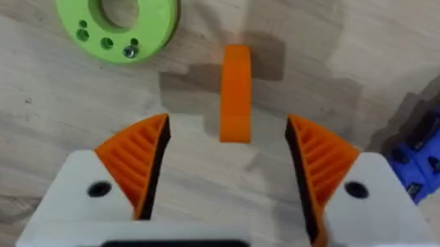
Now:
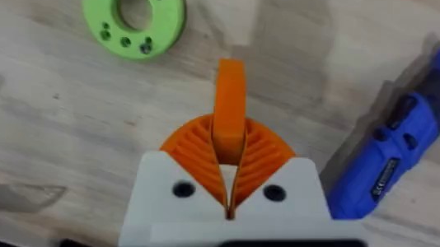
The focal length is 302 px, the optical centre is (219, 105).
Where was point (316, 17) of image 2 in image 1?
[334, 19]
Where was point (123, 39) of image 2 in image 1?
[104, 40]
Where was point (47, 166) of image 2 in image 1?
[22, 177]
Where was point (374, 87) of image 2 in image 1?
[394, 100]
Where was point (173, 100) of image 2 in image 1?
[164, 108]
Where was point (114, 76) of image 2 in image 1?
[96, 80]
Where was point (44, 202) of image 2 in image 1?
[20, 213]
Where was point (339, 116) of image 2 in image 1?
[353, 131]
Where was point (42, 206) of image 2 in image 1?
[17, 217]
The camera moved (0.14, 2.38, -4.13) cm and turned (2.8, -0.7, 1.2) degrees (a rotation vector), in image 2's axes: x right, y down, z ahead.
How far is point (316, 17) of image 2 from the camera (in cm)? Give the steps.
Same point in image 1: (334, 19)
Lens distortion: small
Corrected for the turn = (334, 19) rotated by (-2.8, 0.7, -1.2) degrees = (335, 32)
Parallax in x = 335 - 316 = 19 px
Pixels from centre = 335 - 219 = 116 px
Depth = (focal length * move right - pixels from centre * move ahead) / parallax = (302 * 0.14 - 116 * (-4.13)) / 19 = (42.28 - (-479.08)) / 19 = 521.36 / 19 = 27.4 cm
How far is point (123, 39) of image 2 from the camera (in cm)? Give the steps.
Same point in image 1: (104, 40)
Lens distortion: small
Corrected for the turn = (104, 40) rotated by (-2.8, 0.7, -1.2) degrees = (108, 58)
Parallax in y = 58 - 39 = 19 px
Pixels from centre = 58 - 105 = -47 px
Depth = (focal length * move down - pixels from centre * move ahead) / parallax = (302 * 2.38 - (-47) * (-4.13)) / 19 = (718.76 - 194.11) / 19 = 524.65 / 19 = 27.6 cm
